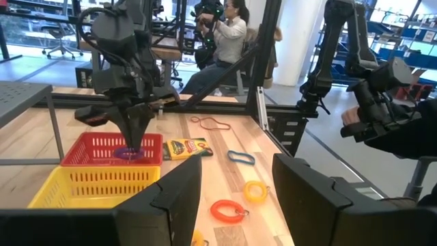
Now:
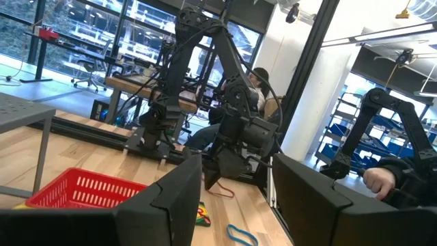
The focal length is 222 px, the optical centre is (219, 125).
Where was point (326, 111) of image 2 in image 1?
[314, 29]
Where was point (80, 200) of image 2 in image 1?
[100, 156]
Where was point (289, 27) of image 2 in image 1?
out of view
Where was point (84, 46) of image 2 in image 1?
[39, 8]
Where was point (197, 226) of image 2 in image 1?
[203, 157]
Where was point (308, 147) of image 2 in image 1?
[299, 69]
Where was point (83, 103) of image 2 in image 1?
[65, 74]
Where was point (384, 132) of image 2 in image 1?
[375, 38]
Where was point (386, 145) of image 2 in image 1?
[377, 51]
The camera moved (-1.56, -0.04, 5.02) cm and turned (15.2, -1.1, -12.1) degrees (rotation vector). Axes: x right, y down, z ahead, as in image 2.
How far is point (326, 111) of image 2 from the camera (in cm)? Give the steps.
Same point in image 1: (314, 29)
Lens distortion: small
Corrected for the turn = (314, 29) rotated by (-15.2, 1.1, 12.1) degrees = (324, 113)
Parallax in x = 324 − 326 = -2 px, too small to triangulate
Depth by eye ≈ 405.1 cm
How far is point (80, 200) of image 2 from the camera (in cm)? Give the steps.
Same point in image 1: (100, 156)
Lens distortion: small
Corrected for the turn = (100, 156) rotated by (-15.2, 1.1, 12.1) degrees = (88, 191)
Parallax in y = 191 − 200 = -9 px, too small to triangulate
Depth by eye ≈ 37.4 cm
